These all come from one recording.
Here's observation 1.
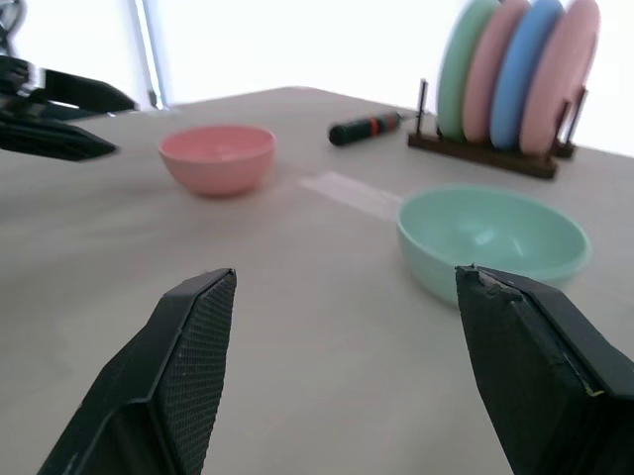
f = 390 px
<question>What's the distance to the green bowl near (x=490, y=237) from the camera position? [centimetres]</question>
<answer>32.7</answer>
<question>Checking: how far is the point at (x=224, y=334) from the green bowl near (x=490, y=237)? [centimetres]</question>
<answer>29.1</answer>
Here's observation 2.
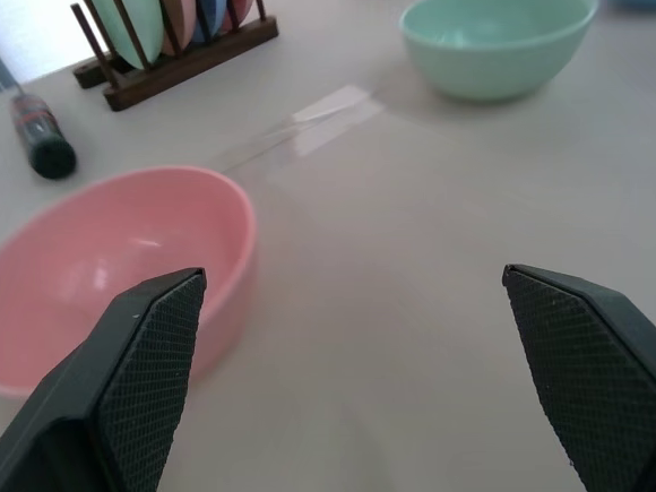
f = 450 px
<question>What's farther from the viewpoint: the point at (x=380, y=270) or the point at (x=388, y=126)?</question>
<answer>point at (x=388, y=126)</answer>
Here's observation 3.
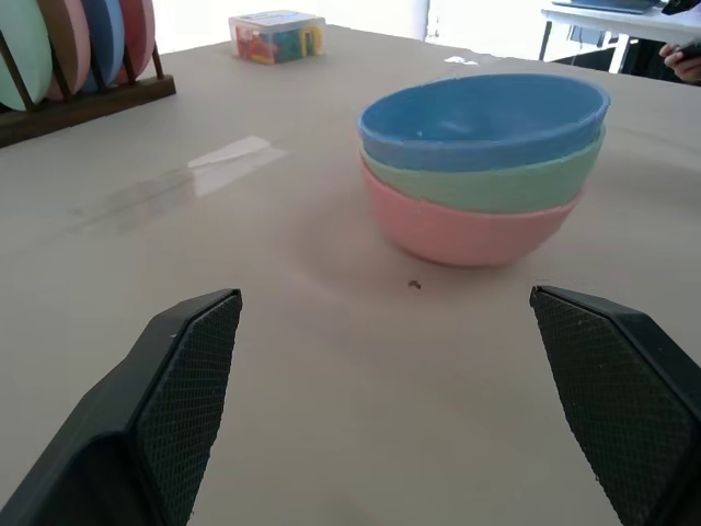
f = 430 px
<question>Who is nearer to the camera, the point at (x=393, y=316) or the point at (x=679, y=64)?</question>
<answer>point at (x=393, y=316)</answer>
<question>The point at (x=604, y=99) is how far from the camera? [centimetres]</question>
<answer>23.0</answer>
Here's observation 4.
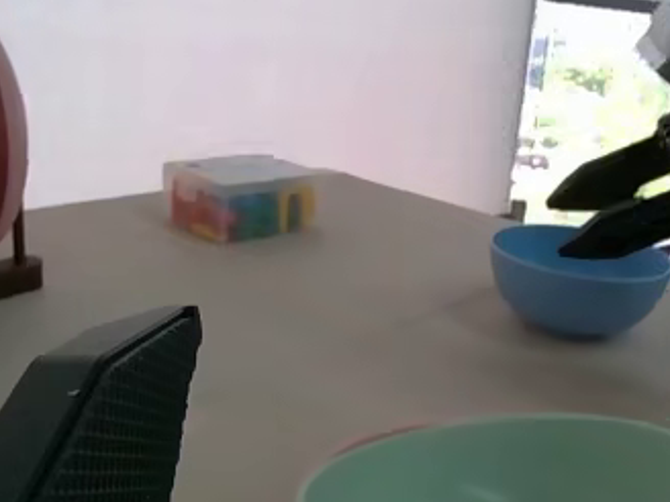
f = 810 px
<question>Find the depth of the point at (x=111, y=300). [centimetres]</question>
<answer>57.6</answer>
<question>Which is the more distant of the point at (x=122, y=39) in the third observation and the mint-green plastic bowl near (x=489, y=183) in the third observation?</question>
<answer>point at (x=122, y=39) in the third observation</answer>
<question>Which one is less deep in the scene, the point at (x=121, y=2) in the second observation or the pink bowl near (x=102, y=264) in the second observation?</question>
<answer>pink bowl near (x=102, y=264) in the second observation</answer>
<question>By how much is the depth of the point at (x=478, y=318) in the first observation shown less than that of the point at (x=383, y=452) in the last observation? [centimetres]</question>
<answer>20.9</answer>
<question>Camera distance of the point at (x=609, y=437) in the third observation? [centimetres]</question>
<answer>7.3</answer>
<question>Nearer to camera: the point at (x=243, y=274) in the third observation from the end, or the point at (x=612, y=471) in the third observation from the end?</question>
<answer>point at (x=612, y=471) in the third observation from the end</answer>
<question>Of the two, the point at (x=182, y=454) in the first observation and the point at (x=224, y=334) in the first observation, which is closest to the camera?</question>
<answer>point at (x=182, y=454) in the first observation</answer>
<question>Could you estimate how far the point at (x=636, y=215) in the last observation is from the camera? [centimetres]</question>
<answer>41.3</answer>
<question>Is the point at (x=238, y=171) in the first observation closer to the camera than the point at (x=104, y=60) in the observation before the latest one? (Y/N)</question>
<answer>Y.</answer>
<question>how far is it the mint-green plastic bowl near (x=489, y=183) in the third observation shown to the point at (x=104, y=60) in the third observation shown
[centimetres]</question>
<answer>47.7</answer>
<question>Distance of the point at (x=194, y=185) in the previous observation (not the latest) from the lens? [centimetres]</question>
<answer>35.9</answer>
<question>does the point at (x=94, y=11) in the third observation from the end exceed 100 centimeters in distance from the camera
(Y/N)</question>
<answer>N.</answer>
